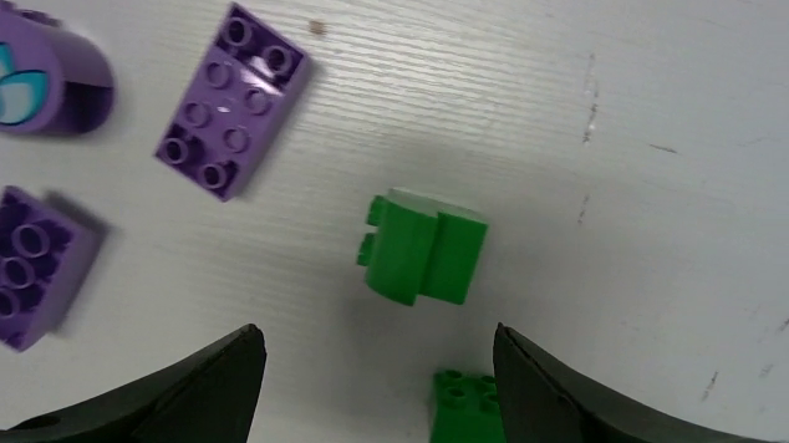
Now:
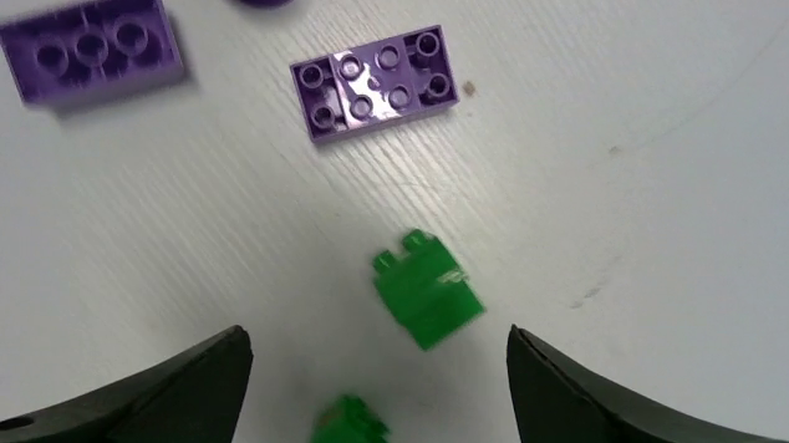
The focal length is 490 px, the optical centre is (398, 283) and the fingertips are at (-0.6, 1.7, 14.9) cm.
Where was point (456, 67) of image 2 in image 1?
[287, 21]
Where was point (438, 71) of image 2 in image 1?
[269, 45]
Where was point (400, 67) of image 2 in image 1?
[234, 75]
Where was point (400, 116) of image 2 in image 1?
[275, 115]
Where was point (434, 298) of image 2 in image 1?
[429, 246]
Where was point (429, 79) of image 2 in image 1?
[265, 61]
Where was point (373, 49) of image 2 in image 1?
[201, 80]
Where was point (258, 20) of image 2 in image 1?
[107, 136]
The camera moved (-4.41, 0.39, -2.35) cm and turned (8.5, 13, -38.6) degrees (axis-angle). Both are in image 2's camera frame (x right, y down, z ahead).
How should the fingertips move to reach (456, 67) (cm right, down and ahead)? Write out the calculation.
In image 1: (287, 21)
Lens distortion: small
Without the rotation = (287, 21) rotated by (-8.5, -13, 38.6) degrees = (348, 50)
Parallax in x = 348 − 456 = -108 px
Pixels from centre = 348 − 398 = -50 px
Depth = (focal length × move right − pixels from centre × move ahead) ÷ parallax = (490 × (-4.41) − (-50) × (-2.35)) ÷ (-108) = (-2160.9 − 117.5) ÷ (-108) = -2278.4 ÷ (-108) = 21.1 cm
Right of the camera = (x − centre x) × depth ÷ focal length = (456 − 398) × 21.1 ÷ 490 = 2.5 cm
Down from the camera = (y − centre y) × depth ÷ focal length = (67 − 283) × 21.1 ÷ 490 = -9.3 cm
From the fingertips = (right, down, depth) − fingertips = (2.5, -9.3, 21.1) − (-0.6, 1.7, 14.9) = (3.1, -11.0, 6.2) cm
Between the fingers? no
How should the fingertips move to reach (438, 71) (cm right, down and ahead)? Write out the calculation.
In image 1: (269, 45)
Lens distortion: small
Without the rotation = (269, 45) rotated by (-8.5, -13, 38.6) degrees = (320, 54)
Parallax in x = 320 − 438 = -118 px
Pixels from centre = 320 − 398 = -78 px
Depth = (focal length × move right − pixels from centre × move ahead) ÷ parallax = (490 × (-4.41) − (-78) × (-2.35)) ÷ (-118) = (-2160.9 − 183.3) ÷ (-118) = -2344.2 ÷ (-118) = 19.9 cm
Right of the camera = (x − centre x) × depth ÷ focal length = (438 − 398) × 19.9 ÷ 490 = 1.6 cm
Down from the camera = (y − centre y) × depth ÷ focal length = (71 − 283) × 19.9 ÷ 490 = -8.6 cm
From the fingertips = (right, down, depth) − fingertips = (1.6, -8.6, 19.9) − (-0.6, 1.7, 14.9) = (2.2, -10.3, 5.0) cm
Between the fingers? no
